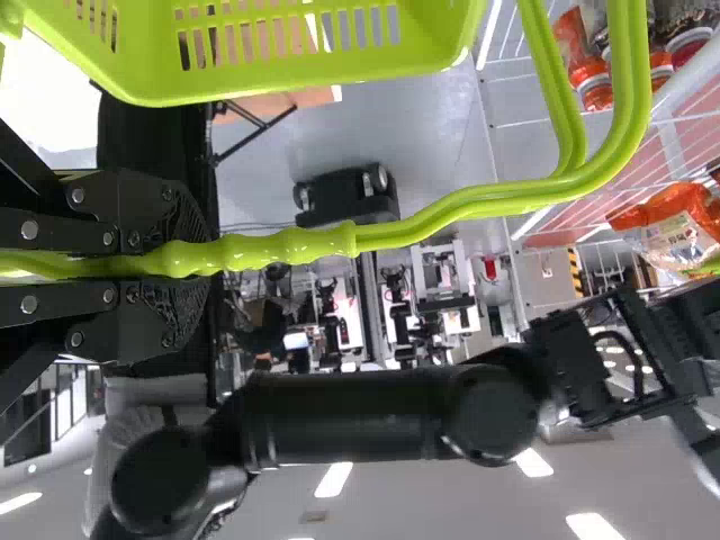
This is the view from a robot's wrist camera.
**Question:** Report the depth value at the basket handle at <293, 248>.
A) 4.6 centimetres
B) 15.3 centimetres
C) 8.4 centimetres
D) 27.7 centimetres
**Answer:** B)

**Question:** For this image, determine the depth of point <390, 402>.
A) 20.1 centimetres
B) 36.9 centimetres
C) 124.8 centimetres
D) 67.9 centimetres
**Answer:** B)

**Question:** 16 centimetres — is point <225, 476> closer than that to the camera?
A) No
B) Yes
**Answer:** A)

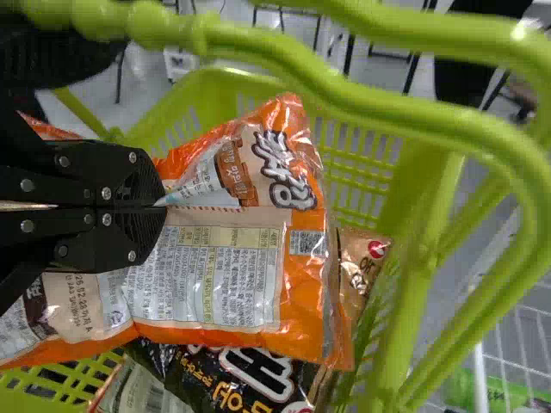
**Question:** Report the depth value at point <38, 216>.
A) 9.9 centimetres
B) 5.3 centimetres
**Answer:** A)

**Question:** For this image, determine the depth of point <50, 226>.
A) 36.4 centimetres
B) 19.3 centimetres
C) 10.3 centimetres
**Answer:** C)

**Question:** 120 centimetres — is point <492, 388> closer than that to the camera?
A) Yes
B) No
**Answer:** A)

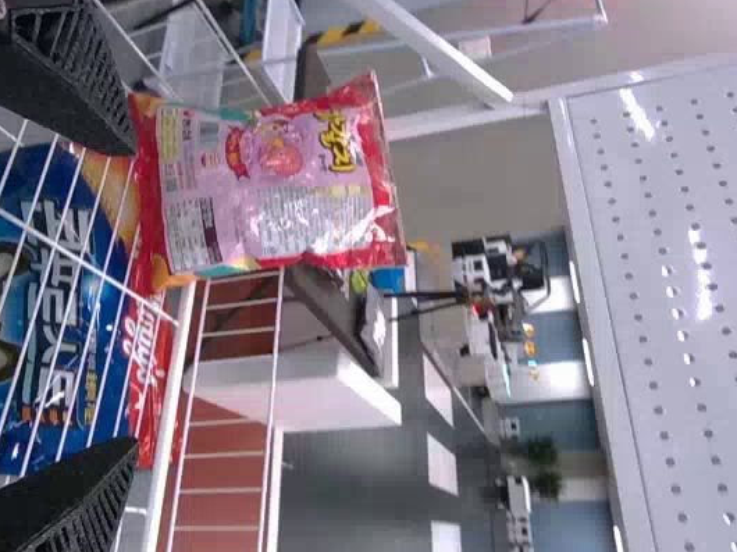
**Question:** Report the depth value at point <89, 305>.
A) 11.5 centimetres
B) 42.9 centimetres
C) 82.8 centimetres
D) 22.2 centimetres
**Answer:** B)

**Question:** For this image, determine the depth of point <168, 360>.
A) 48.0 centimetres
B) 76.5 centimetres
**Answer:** A)

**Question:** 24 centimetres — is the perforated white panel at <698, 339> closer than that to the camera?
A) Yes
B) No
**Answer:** B)

